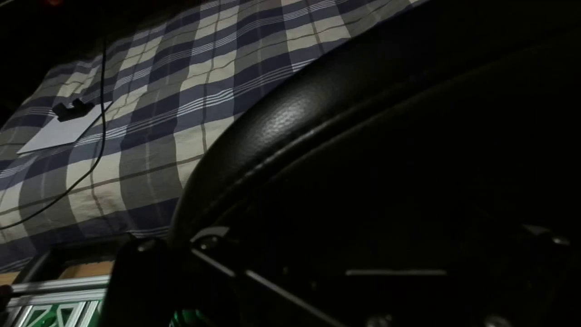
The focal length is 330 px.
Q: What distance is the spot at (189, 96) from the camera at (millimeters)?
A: 919 millimeters.
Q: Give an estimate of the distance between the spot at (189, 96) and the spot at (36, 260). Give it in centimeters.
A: 52.2 centimeters.
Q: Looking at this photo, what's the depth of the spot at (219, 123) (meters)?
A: 0.779 meters.
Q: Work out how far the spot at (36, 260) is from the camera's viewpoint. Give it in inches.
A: 21.9 inches.
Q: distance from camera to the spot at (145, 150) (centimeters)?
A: 80.9 centimeters.
